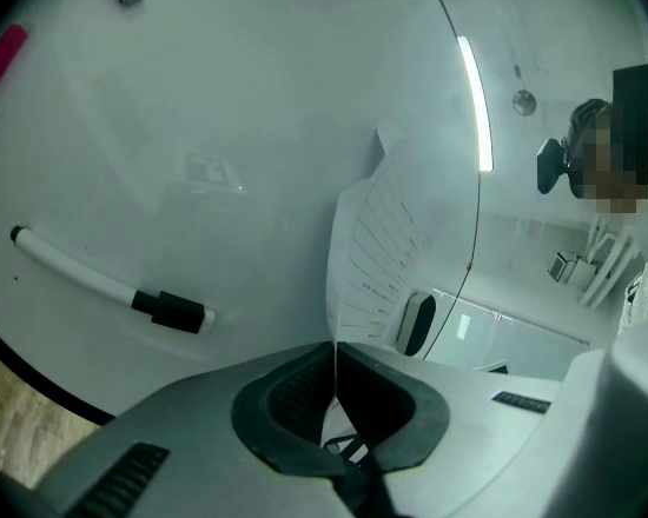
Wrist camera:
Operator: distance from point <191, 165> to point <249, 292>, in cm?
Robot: 8.0
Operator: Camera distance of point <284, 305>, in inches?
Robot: 5.1
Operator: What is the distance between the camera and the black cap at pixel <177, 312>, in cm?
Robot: 8.1
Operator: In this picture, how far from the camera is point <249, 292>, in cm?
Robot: 10.9
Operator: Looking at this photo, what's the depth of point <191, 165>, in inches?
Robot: 2.9
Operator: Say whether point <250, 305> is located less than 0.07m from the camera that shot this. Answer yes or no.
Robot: no
